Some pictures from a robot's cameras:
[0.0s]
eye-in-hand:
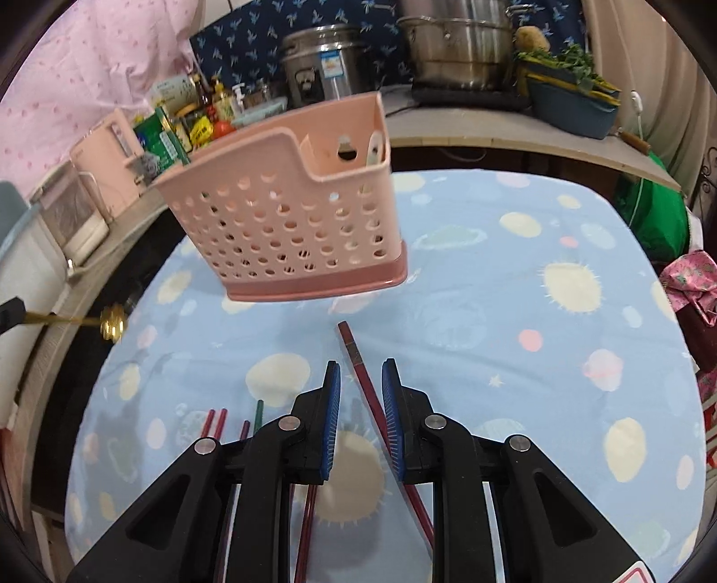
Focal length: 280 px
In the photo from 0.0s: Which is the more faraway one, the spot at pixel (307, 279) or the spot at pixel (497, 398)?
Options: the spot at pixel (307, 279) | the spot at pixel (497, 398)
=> the spot at pixel (307, 279)
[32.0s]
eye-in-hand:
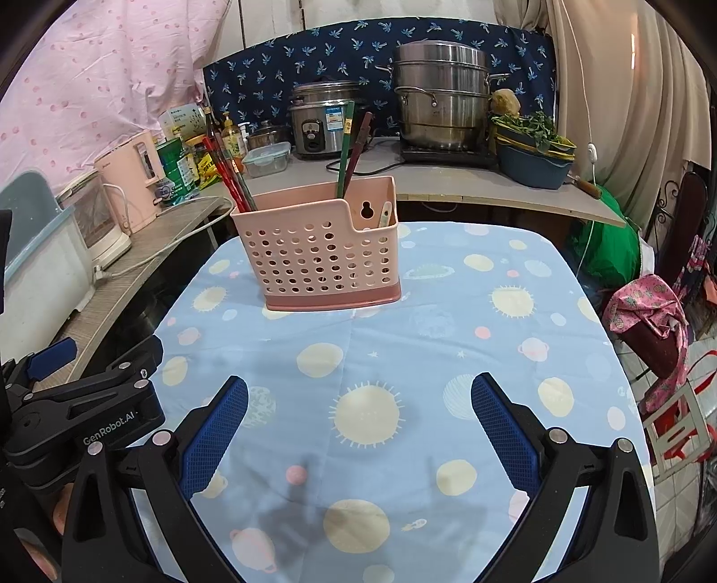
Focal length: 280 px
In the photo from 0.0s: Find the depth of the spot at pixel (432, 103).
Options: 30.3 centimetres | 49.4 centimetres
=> 49.4 centimetres
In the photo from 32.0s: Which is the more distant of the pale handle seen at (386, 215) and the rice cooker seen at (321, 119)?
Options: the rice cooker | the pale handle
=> the rice cooker
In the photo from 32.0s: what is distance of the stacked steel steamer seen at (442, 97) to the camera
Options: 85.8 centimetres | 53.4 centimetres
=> 53.4 centimetres
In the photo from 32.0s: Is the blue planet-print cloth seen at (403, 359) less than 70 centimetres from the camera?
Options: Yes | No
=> Yes
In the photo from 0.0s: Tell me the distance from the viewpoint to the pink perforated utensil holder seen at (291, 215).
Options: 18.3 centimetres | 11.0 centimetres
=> 18.3 centimetres
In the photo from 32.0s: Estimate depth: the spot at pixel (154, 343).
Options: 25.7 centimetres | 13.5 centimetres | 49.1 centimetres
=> 13.5 centimetres
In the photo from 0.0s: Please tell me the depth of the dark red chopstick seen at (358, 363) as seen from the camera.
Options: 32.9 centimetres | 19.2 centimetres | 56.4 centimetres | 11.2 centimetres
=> 19.2 centimetres
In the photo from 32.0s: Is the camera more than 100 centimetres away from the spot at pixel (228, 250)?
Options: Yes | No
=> No
